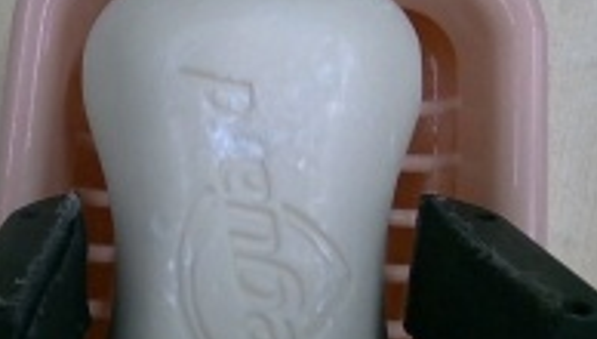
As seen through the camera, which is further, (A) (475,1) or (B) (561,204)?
(B) (561,204)

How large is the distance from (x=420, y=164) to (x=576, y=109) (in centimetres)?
5.6

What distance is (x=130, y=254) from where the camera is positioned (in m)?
0.076

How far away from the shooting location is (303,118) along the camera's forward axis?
78mm

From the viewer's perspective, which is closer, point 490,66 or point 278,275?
point 278,275

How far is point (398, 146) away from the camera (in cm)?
8.6

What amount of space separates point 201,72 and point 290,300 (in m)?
0.028

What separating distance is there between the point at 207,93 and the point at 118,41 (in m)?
0.014

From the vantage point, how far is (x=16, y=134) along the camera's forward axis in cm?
10.2

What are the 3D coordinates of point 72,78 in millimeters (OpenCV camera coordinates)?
(-38, -15, 109)

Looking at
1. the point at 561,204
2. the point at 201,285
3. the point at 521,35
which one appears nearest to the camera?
the point at 201,285

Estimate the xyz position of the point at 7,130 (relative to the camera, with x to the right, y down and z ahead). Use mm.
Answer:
(-47, -6, 102)

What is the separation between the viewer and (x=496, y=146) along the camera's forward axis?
0.111 meters

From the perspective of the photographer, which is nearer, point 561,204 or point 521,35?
point 521,35

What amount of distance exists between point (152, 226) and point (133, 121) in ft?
0.042

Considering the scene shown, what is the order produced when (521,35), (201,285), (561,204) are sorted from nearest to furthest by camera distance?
(201,285), (521,35), (561,204)

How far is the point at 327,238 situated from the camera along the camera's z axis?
0.253ft

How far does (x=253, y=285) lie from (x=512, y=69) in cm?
6.1

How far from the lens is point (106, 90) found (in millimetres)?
81

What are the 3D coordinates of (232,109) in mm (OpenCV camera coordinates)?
(-8, -7, 77)

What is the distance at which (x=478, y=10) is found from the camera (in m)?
0.114

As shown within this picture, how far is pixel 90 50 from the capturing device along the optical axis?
84mm
